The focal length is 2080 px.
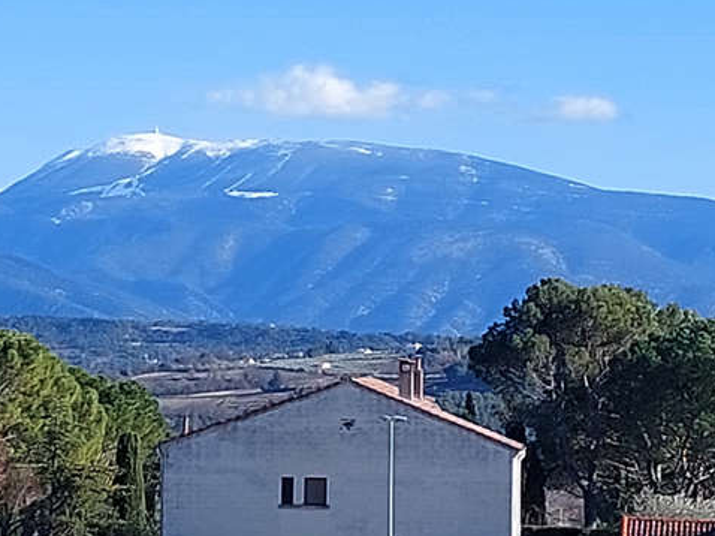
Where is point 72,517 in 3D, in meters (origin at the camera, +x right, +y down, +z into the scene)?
(-9.66, 8.44, 70.08)

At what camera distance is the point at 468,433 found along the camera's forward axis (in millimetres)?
63685

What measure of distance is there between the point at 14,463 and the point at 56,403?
334cm

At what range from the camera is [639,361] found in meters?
73.4

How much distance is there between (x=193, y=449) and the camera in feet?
213

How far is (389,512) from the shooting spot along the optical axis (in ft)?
189

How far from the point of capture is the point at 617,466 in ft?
252

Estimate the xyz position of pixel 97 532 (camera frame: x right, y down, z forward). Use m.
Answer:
(-8.79, 8.94, 70.01)

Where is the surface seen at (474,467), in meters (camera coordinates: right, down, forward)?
(3.60, 6.13, 63.59)

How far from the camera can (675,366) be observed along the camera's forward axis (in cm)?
7193

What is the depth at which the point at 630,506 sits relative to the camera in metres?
74.1

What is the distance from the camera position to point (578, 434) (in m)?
77.6

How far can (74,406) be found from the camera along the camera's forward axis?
2835 inches

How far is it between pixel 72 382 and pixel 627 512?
20178 mm

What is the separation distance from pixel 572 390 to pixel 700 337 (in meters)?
8.62

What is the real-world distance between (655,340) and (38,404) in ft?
71.7
